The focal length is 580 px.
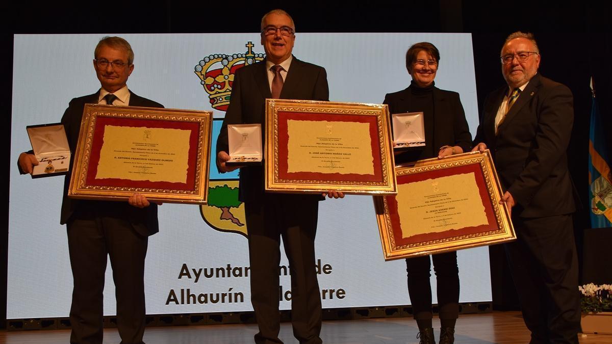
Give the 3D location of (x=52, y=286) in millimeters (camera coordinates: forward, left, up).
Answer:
(4449, 1937, -872)

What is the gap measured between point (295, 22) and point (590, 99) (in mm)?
2863

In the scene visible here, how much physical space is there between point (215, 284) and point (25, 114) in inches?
79.2

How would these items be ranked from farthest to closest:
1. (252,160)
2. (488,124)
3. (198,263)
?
(198,263) → (488,124) → (252,160)

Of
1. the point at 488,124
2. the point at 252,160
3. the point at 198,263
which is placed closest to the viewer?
the point at 252,160

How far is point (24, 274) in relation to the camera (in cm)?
442

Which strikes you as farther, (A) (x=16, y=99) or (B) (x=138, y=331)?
(A) (x=16, y=99)

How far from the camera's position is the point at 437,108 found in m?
2.86

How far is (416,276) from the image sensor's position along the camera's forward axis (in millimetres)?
2785

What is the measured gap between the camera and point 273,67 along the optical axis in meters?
2.69

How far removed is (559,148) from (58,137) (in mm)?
2198

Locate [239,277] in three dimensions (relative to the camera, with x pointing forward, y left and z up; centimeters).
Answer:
(455, 52, -82)

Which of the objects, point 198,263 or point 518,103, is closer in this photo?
point 518,103

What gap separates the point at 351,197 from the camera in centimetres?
470

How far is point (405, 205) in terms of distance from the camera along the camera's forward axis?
2.67 metres

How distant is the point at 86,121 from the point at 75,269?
65 centimetres

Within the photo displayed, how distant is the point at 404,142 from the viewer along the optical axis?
259 centimetres

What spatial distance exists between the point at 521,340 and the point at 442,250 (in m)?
1.00

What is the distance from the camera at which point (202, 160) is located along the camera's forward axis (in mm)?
2590

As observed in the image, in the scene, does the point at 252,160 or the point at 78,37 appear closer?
the point at 252,160

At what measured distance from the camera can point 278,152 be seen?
2.46 m

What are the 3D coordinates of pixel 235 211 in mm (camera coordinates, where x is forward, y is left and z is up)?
(4598, 553, -314)

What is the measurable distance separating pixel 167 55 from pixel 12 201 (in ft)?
5.42
